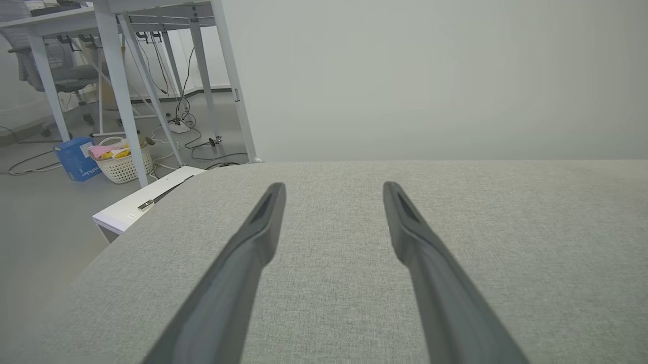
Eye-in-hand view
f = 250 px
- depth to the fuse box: not in view
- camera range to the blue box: 50.8 inches
